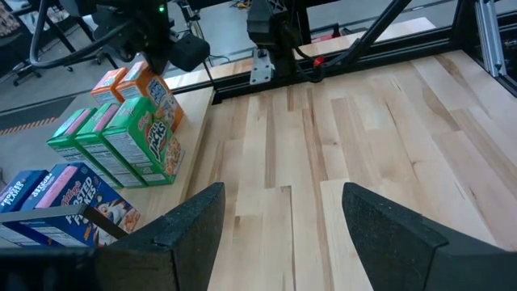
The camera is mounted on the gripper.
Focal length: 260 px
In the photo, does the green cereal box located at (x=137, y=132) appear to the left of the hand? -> Yep
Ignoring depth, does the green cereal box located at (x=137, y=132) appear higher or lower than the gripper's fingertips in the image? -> In the image, the green cereal box located at (x=137, y=132) appears higher than the gripper's fingertips.
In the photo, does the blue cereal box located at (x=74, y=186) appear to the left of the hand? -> Yep
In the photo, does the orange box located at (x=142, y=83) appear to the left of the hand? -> Yep
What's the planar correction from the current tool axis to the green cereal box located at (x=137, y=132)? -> To line the gripper up with the green cereal box located at (x=137, y=132) in its own frame, it should move 18 cm left and 5 cm down.
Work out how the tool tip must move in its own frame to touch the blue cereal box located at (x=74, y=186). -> In the gripper's own frame, the offset from the fingertips to the blue cereal box located at (x=74, y=186) is 22 cm left, 8 cm down and 16 cm forward.
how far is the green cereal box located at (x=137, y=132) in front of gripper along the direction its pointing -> The green cereal box located at (x=137, y=132) is 24 cm ahead.
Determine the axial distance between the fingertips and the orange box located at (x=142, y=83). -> The orange box located at (x=142, y=83): 36 cm.
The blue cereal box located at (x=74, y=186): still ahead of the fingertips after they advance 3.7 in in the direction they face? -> Yep
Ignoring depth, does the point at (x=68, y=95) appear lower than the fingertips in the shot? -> Nope.
